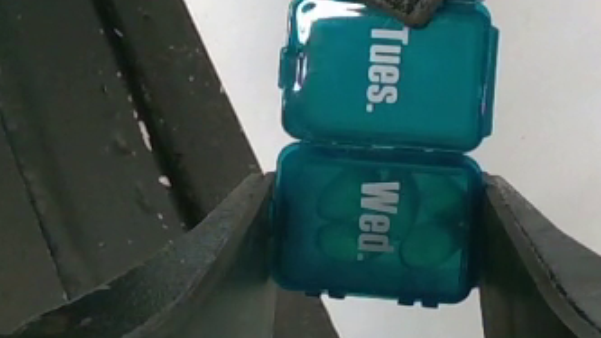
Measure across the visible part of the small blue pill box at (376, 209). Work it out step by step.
True span: about 2.9 cm
Edge pixels: (370, 296), (381, 150)
Span in the image = sqrt((381 - 370)^2 + (296 - 150)^2) = 146 px
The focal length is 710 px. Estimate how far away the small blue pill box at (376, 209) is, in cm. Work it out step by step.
Distance from the camera = focal length * true span / span in the image = 710 * 2.9 / 146 = 14.1 cm
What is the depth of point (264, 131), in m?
0.34
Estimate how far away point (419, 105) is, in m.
0.14
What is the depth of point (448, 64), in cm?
13.5
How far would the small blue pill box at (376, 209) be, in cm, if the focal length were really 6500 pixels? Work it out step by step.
Distance from the camera = focal length * true span / span in the image = 6500 * 2.9 / 146 = 129.1 cm
